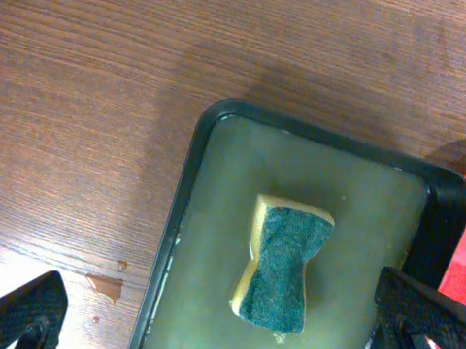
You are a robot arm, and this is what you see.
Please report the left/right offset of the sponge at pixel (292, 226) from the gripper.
That's 4.8 centimeters to the right.
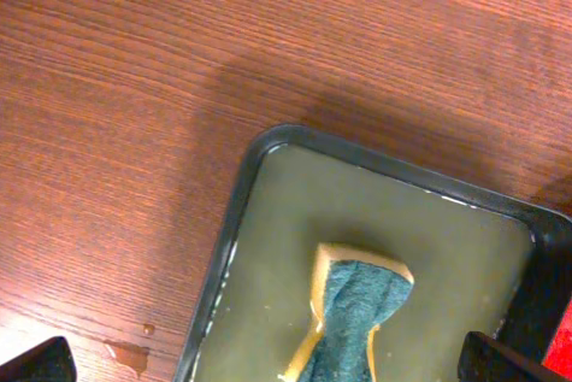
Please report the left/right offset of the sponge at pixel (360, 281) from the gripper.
That's 5.1 centimeters to the right.
